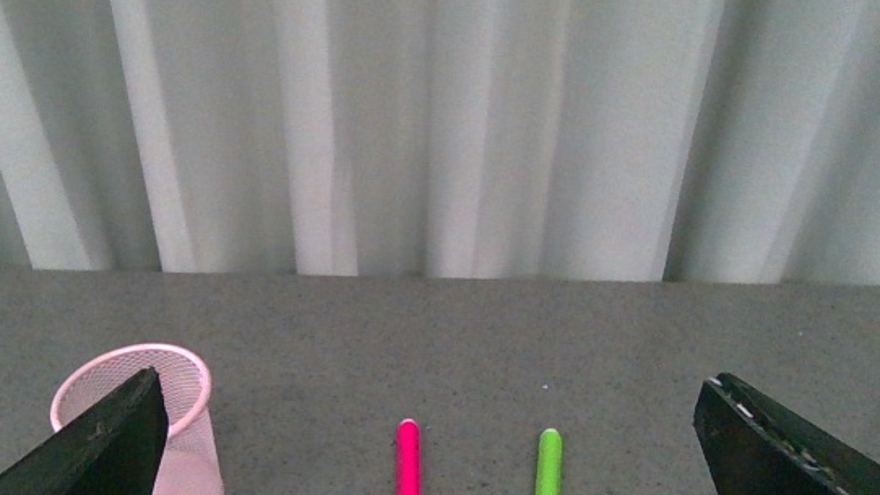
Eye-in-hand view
(1) In the camera image, which way does the gripper travel when it goes straight from the green marker @ (549, 456) over to the pink pen @ (408, 437): right or left?
Solution: left
(2) If this photo were rotated 90 degrees clockwise, would the green marker @ (549, 456) be above or below the pink pen @ (408, 437)?
Solution: below
